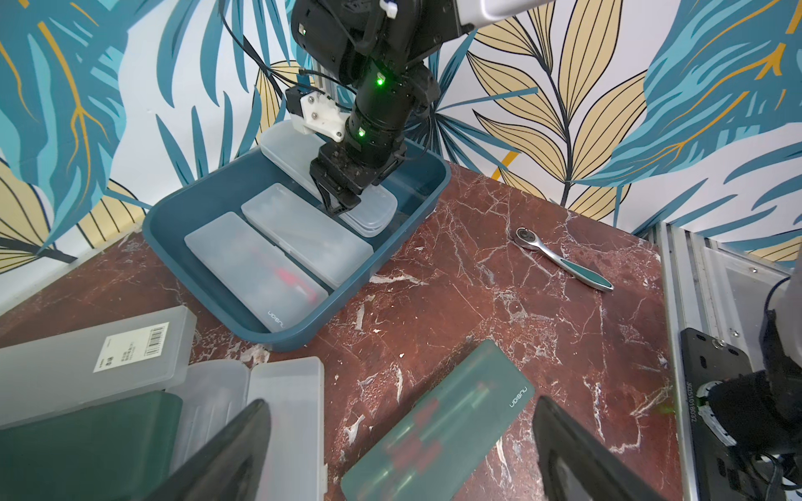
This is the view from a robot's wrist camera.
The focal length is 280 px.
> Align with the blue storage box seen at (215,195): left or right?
Left
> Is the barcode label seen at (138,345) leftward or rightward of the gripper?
Left
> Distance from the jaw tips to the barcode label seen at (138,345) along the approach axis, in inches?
5.4 in
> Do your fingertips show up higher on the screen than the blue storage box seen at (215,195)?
No
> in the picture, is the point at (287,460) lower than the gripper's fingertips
Yes
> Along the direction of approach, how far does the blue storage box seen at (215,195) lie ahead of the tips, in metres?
0.308 m
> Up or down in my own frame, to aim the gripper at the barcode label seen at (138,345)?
Down
